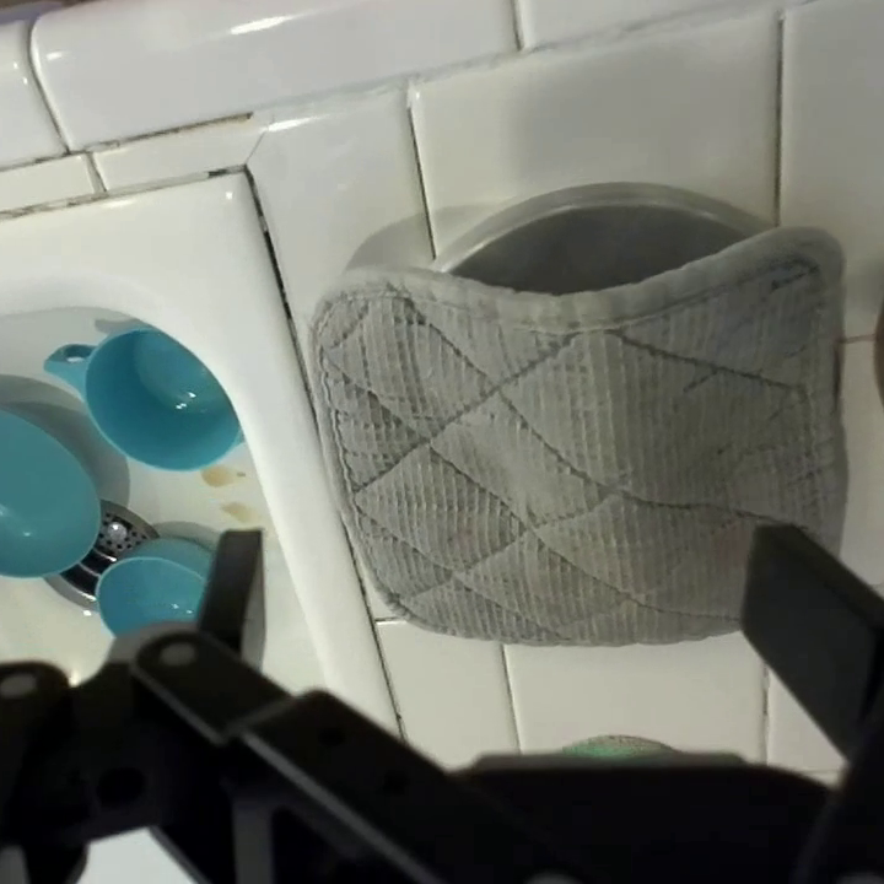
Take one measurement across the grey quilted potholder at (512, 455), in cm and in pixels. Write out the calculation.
Physical size ~ 16.9 cm
Endpoints: (332, 473), (840, 424)
Apparent size = sqrt((840 - 332)**2 + (473 - 424)**2) = 510 px
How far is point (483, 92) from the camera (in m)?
0.280
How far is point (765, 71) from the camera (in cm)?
26.6
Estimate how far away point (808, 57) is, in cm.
26.2
